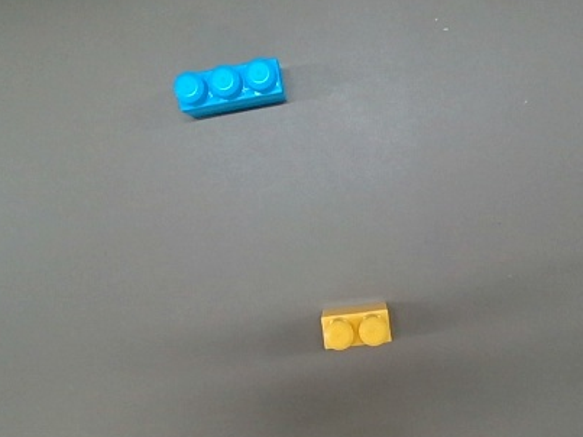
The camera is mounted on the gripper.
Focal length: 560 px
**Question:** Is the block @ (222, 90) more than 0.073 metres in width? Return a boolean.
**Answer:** false

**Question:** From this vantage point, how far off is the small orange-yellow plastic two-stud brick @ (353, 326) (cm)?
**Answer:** 51.8

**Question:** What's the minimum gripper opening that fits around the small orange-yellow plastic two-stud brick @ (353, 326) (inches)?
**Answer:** 1.4

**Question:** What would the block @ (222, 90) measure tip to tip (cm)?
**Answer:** 9.5

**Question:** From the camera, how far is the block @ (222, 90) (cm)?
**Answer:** 49.3

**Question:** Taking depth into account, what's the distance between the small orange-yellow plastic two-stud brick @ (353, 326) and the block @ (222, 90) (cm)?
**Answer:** 24.2

